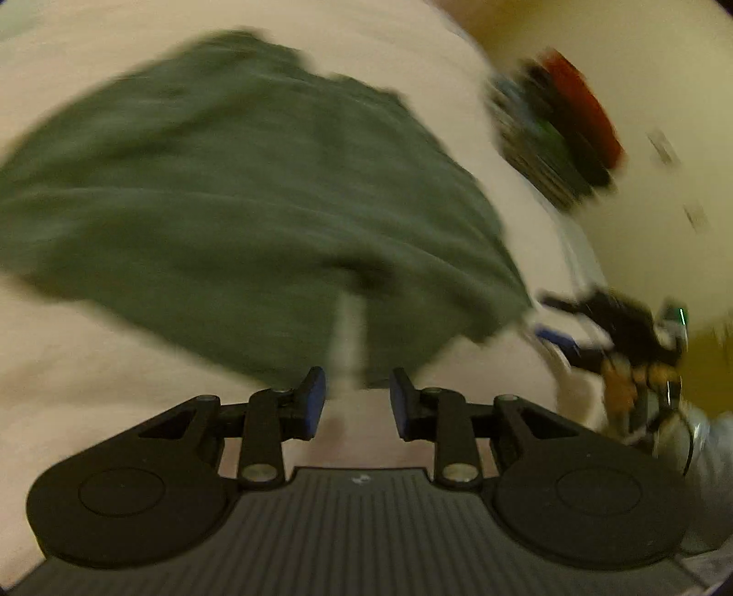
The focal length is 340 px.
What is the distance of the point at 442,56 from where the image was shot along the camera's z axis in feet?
2.183

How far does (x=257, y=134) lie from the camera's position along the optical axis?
0.867 feet

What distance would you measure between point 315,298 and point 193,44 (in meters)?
0.313

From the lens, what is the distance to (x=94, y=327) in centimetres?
16.2

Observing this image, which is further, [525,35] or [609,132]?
[525,35]

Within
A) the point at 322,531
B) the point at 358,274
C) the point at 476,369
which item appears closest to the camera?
the point at 322,531

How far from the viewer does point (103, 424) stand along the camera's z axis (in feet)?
0.489

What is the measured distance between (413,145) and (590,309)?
0.288 meters

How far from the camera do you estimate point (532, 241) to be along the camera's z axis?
547 millimetres

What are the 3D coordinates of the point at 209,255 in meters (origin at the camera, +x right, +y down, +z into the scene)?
(-0.102, -0.032, 0.214)

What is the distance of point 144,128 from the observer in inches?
7.71

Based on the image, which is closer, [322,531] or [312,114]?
[322,531]

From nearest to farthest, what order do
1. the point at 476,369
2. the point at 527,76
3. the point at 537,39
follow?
the point at 476,369 < the point at 527,76 < the point at 537,39

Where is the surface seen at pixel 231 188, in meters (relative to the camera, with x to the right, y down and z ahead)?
(-0.100, -0.086, 0.239)

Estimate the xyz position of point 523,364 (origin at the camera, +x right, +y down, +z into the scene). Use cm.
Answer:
(19.8, 7.5, 39.7)

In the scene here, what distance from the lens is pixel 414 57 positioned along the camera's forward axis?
1.913ft

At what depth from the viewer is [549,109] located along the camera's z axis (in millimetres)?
536

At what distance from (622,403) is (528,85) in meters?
0.596

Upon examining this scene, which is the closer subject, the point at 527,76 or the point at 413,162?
the point at 413,162

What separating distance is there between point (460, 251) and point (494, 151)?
36.7 cm

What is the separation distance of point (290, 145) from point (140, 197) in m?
0.143

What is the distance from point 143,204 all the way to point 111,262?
46 mm

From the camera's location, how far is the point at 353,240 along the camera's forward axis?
29.0cm
